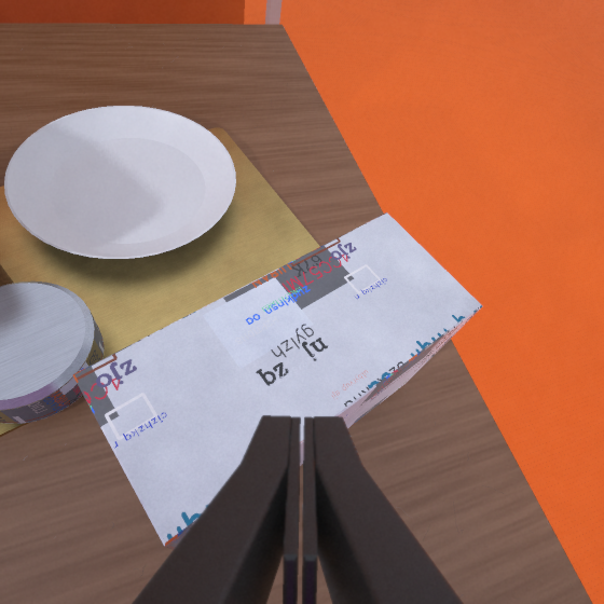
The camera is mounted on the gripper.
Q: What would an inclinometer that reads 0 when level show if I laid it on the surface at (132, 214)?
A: 0 deg.
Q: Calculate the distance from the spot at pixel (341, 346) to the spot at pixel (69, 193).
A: 28 cm.
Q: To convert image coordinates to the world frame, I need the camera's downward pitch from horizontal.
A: 57 deg.
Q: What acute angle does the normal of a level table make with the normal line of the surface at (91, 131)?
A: 27 deg.
